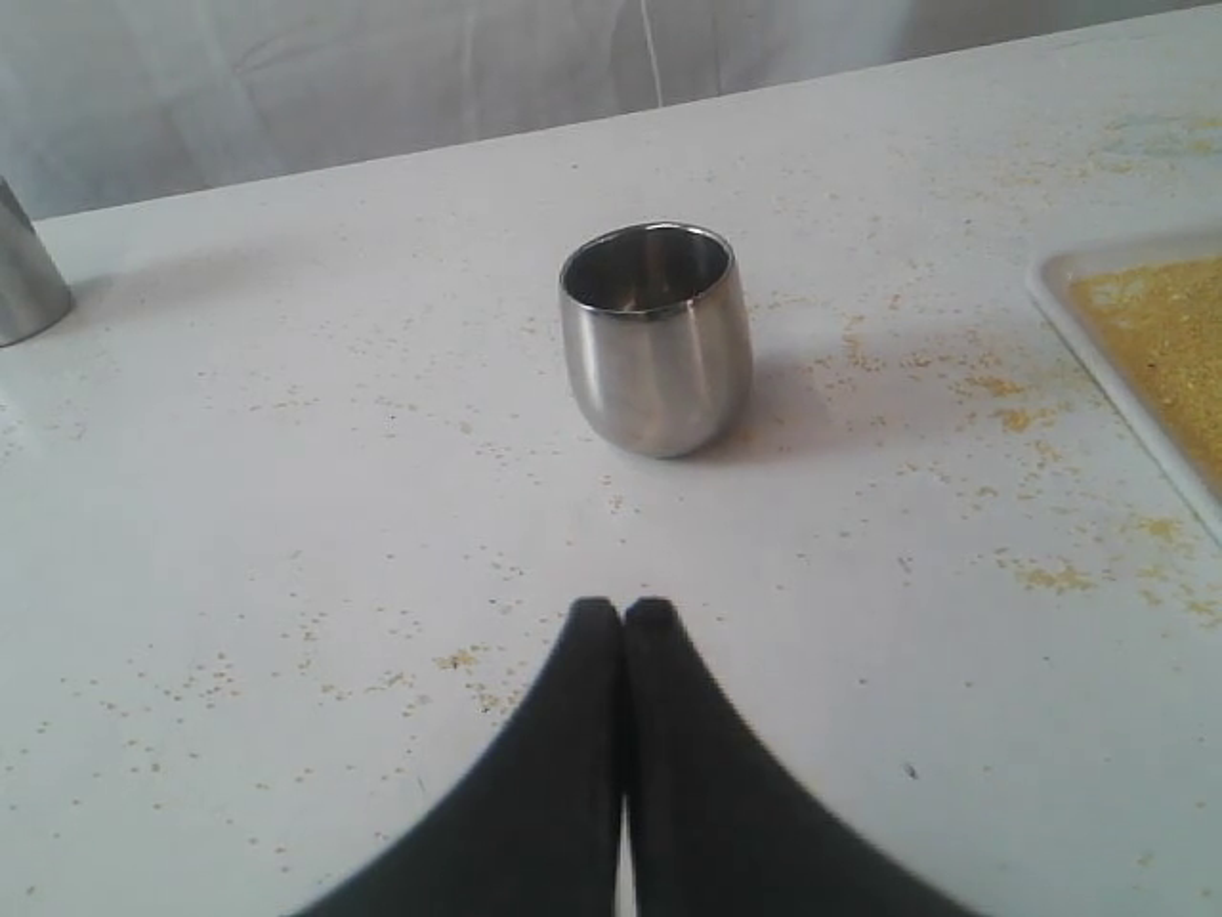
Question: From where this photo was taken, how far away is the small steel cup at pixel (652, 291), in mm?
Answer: 391

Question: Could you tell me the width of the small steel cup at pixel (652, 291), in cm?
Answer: 6.9

